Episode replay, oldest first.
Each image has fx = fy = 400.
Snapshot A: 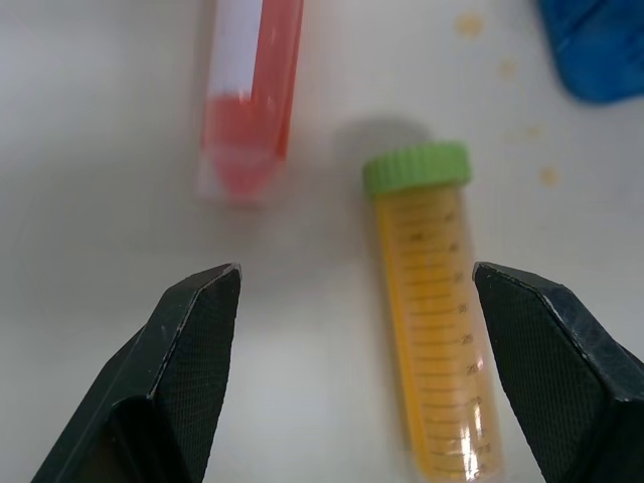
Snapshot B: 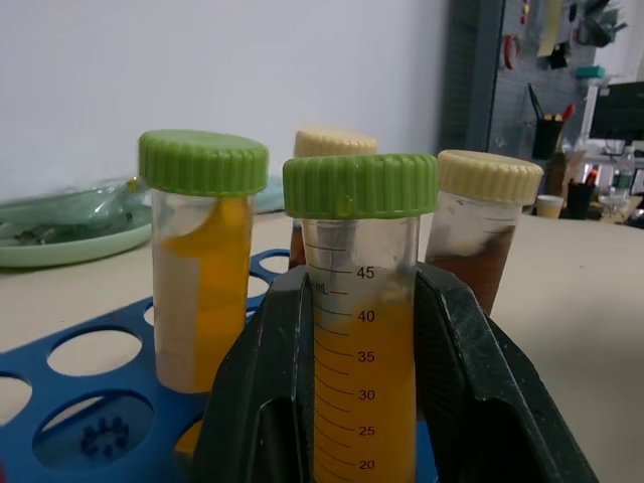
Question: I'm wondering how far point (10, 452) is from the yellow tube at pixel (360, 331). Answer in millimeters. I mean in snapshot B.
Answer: Approximately 99 millimeters.

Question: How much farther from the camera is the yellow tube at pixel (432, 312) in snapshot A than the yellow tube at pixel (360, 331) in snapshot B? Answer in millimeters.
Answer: 47 millimeters.

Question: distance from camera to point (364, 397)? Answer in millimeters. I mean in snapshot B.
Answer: Approximately 90 millimeters.

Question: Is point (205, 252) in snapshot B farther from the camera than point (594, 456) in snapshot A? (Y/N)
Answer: Y.

